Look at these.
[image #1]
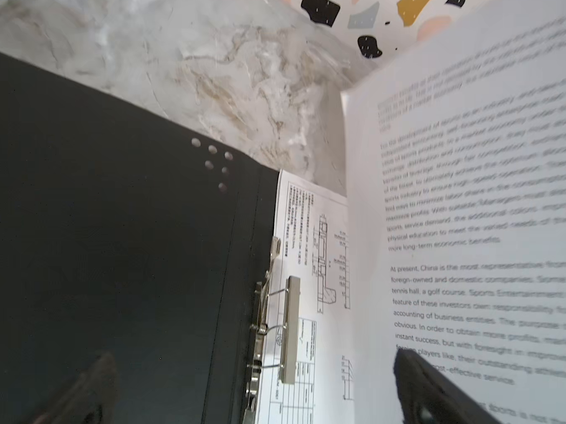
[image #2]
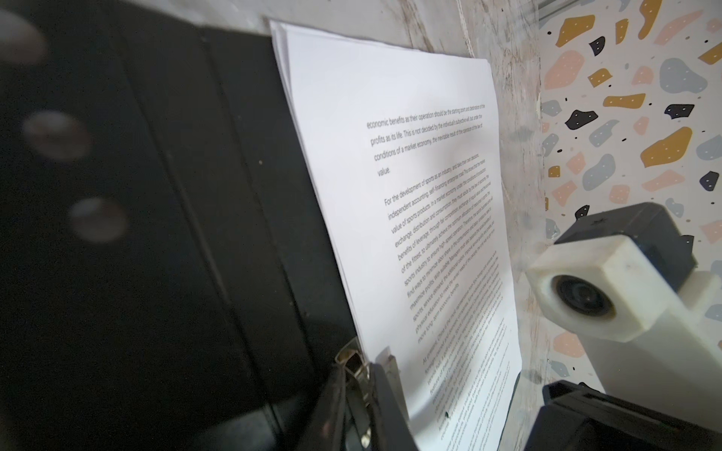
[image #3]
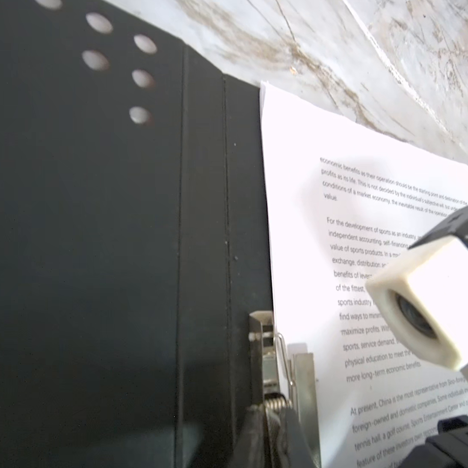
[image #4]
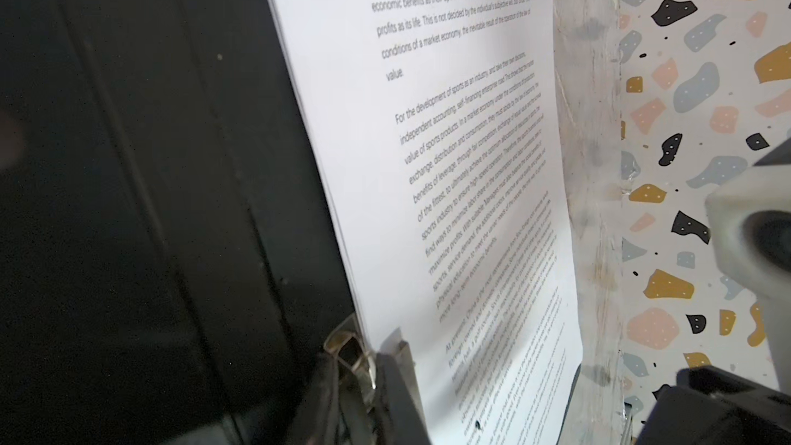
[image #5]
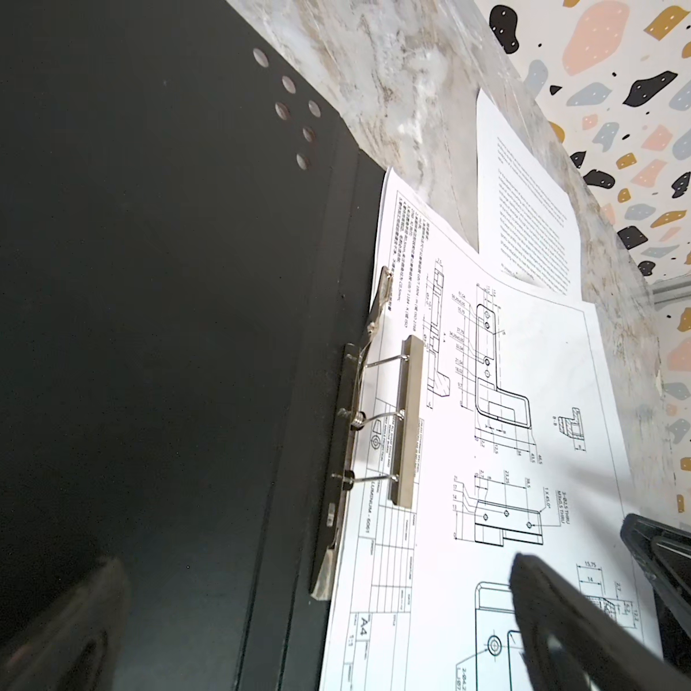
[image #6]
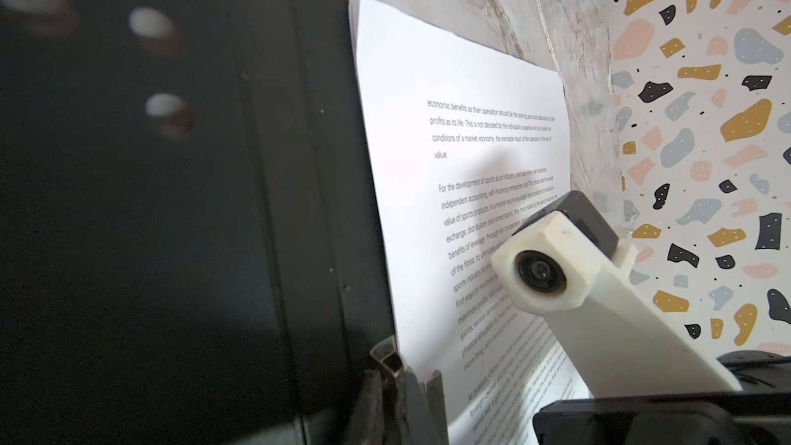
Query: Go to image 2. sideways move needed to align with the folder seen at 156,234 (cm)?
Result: Best guess: 4.5 cm left.
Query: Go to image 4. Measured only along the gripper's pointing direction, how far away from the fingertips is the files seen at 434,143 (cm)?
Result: Roughly 6.0 cm.
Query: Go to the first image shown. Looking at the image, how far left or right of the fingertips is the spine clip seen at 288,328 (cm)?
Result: Roughly 2.5 cm right for the spine clip seen at 288,328.
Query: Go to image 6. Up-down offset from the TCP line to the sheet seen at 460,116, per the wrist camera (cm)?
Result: 6.2 cm up in the wrist view.
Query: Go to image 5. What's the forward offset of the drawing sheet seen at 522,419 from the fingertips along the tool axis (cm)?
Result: Estimated 16.9 cm.
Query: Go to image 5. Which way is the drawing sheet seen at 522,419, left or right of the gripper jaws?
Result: The drawing sheet seen at 522,419? right.
